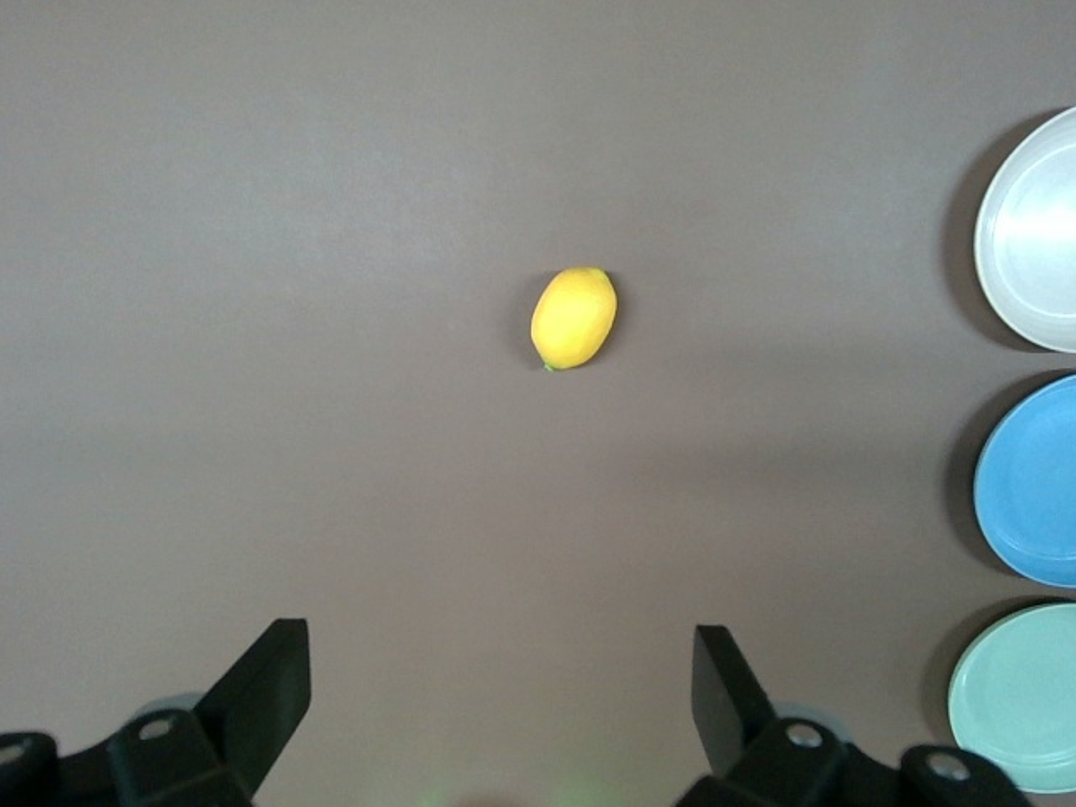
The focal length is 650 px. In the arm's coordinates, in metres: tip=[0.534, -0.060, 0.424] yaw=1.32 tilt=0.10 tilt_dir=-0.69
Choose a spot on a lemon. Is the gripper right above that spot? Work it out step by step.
Lemon: pixel (577, 303)
Where the gripper would land: (551, 396)
Offset right in the image ≈ 0.023 m
Offset up in the image ≈ 0.083 m
Image right, in the arm's axes = (cos(yaw), sin(yaw)) = (cos(1.32), sin(1.32)) = (0.248, 0.969)
Image up, in the arm's axes = (-sin(yaw), cos(yaw)) = (-0.969, 0.248)
Move = offset right × image right + offset up × image up = 0.023 × (0.248, 0.969) + 0.083 × (-0.969, 0.248) = (-0.075, 0.043) m
Target = tip + move = (0.534, -0.060) + (-0.075, 0.043) = (0.459, -0.017) m
Length of the move = √((-0.075)² + 0.043²) = 0.086 m
Lined up (within 0.02 m)? 0.086 ≥ 0.02, so no
